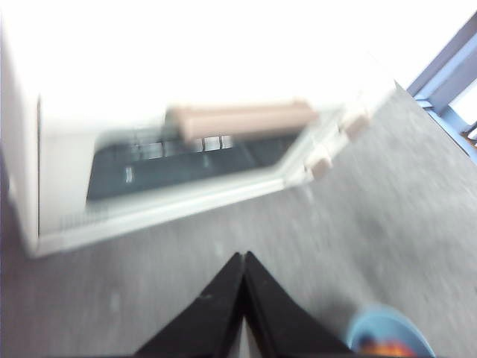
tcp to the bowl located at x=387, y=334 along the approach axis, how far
7.8 inches
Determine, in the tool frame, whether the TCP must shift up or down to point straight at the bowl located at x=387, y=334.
down
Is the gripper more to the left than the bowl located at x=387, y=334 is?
yes
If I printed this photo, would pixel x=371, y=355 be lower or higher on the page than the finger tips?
lower
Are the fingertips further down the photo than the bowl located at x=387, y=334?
no
